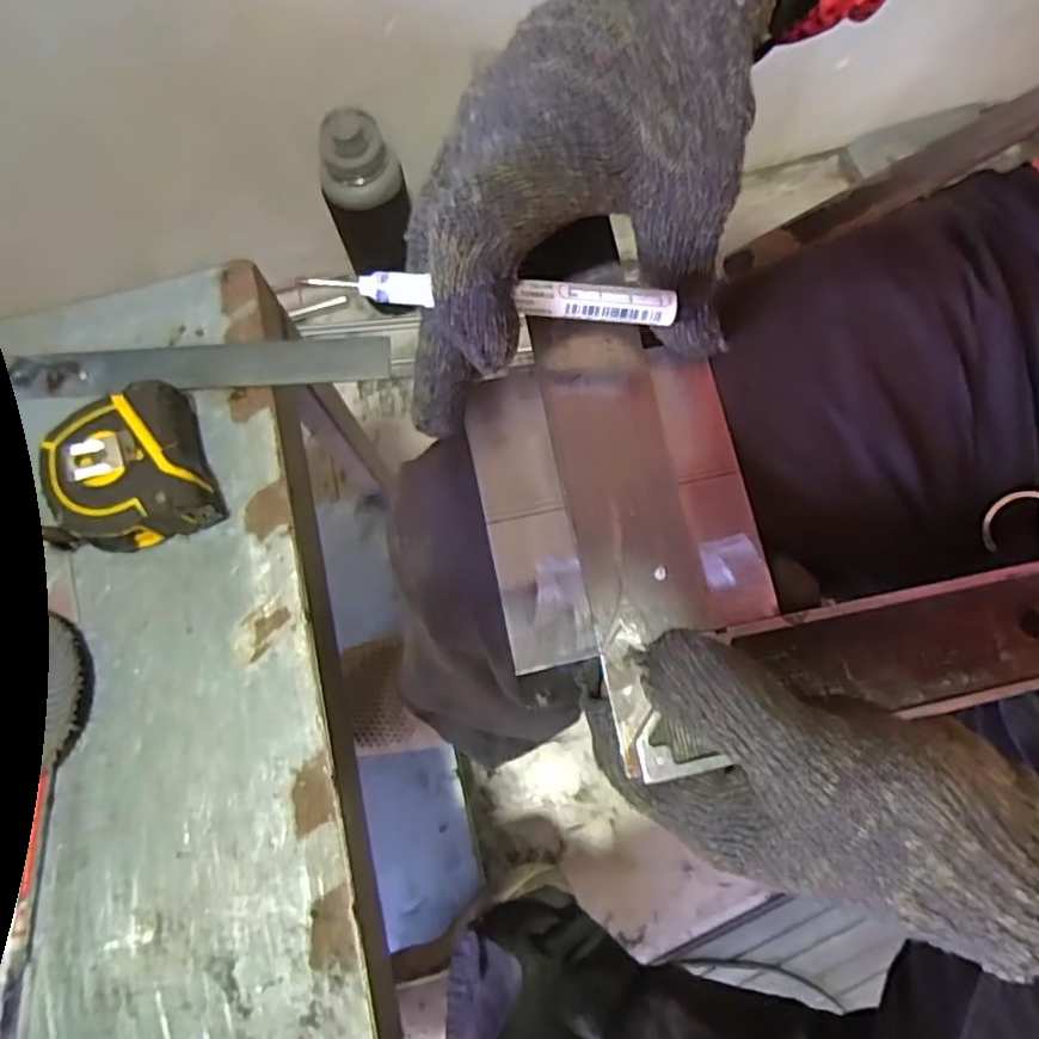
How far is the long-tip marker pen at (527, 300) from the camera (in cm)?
22.7
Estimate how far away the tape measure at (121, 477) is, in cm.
33.4
